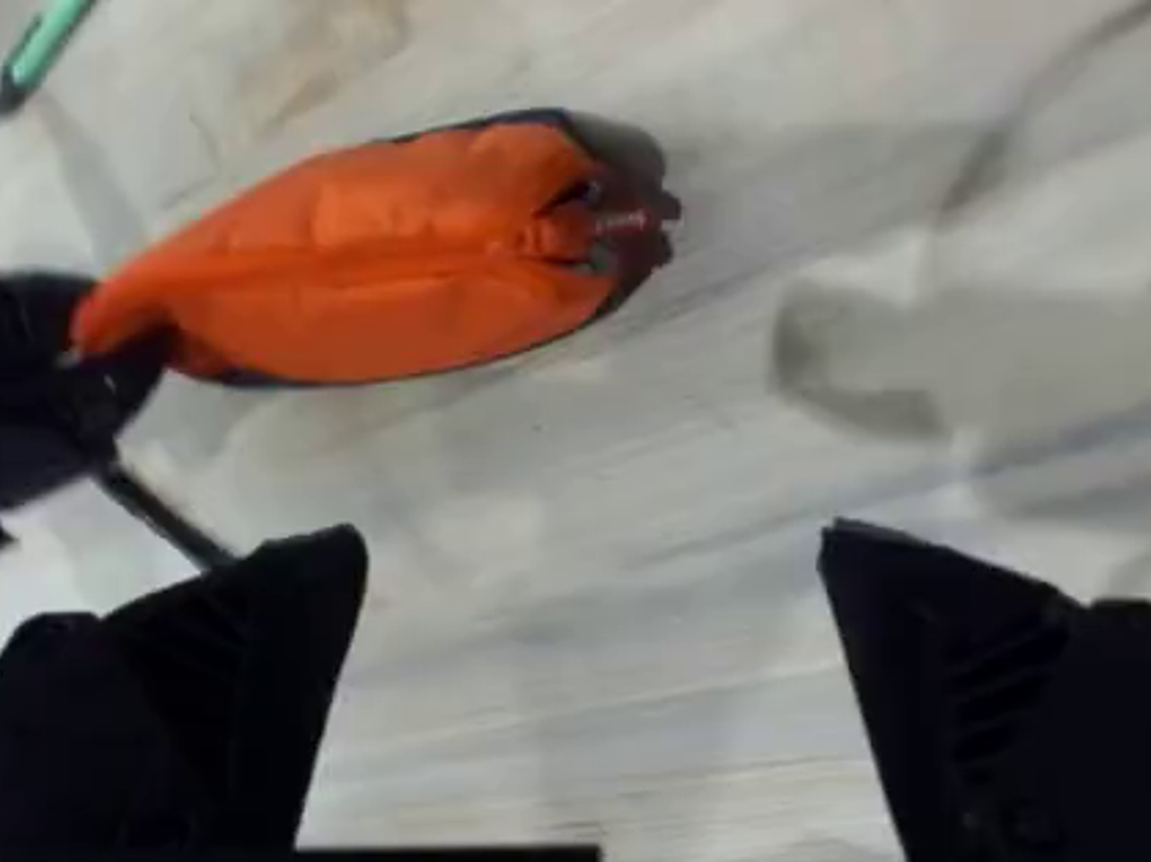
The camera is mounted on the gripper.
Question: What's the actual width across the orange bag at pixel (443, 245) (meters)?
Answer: 0.09 metres or so.

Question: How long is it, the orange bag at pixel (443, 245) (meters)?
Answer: My estimate is 0.23 metres.

